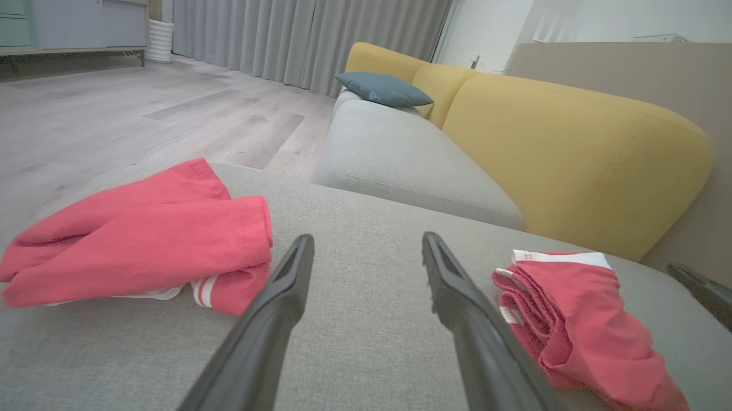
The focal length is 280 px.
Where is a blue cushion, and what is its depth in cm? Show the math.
Position in the image: (383, 88)
Opposite edges: (335, 75), (432, 103)
Size in the image = √((432 - 335)² + (103 - 75)²) = 101 px
Actual size ≈ 64.0 cm
Depth = focal length · actual size / size in the image = 280 · 64.0 / 101 = 177.4 cm
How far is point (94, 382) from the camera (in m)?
0.161
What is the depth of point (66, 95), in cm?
139.1
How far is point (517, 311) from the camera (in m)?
0.285
